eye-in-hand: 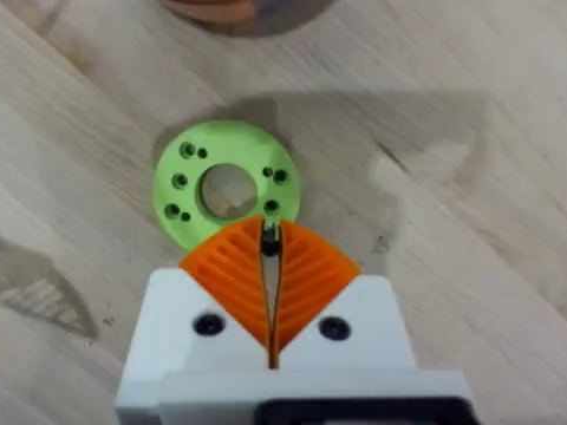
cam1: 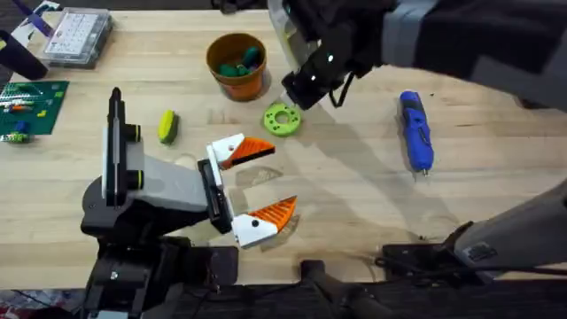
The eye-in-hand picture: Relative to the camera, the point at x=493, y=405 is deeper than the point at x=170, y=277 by 16.4 centimetres.
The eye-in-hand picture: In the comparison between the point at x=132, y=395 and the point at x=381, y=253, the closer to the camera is the point at x=132, y=395.
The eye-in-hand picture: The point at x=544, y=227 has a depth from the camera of 29.2 centimetres.
